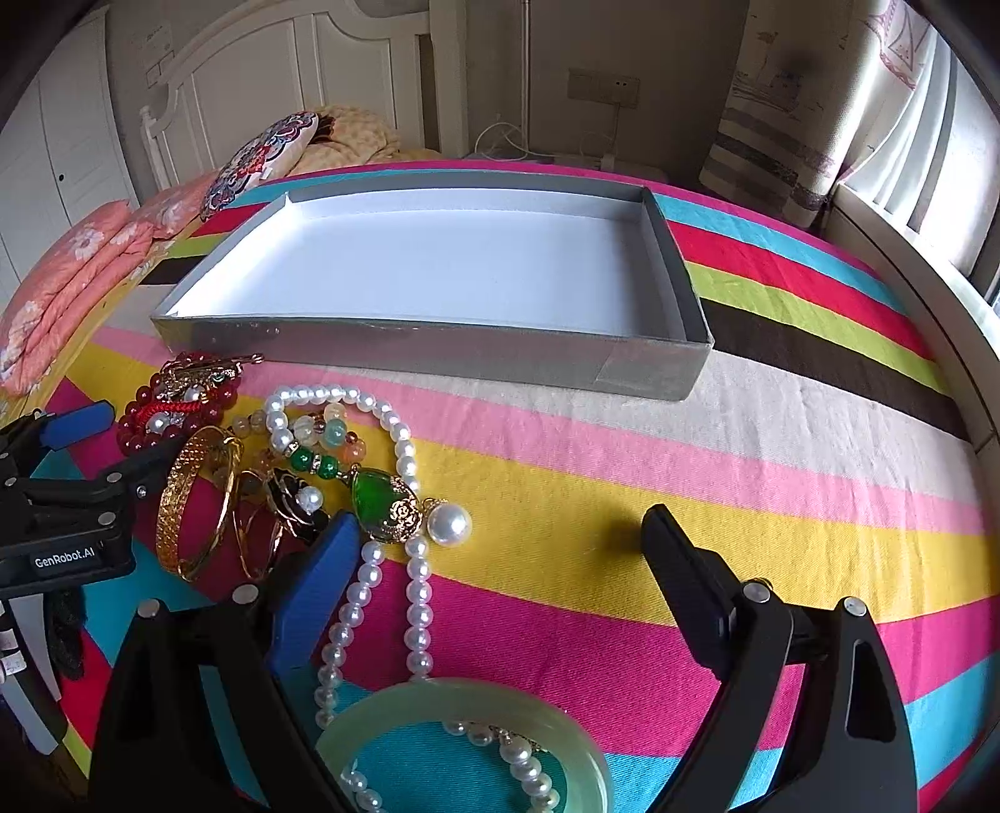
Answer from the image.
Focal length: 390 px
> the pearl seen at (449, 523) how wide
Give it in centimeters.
1.3 cm
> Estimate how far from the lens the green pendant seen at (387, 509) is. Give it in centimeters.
11.2 cm
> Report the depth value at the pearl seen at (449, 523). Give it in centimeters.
11.1 cm
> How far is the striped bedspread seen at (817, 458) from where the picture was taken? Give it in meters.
0.130 m
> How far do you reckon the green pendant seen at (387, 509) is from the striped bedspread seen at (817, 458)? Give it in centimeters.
17.8 cm
